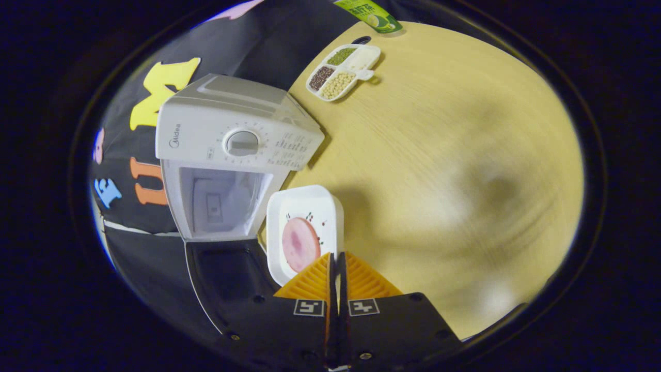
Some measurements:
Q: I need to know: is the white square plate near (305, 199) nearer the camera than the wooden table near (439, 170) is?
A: No.
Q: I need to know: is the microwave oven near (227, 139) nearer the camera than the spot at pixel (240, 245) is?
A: Yes.
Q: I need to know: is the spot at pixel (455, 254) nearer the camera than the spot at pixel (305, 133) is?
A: Yes.
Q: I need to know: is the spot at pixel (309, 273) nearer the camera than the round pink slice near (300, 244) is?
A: Yes.
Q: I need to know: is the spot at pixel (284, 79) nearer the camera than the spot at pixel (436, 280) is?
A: No.
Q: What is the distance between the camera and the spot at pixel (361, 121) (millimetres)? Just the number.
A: 214
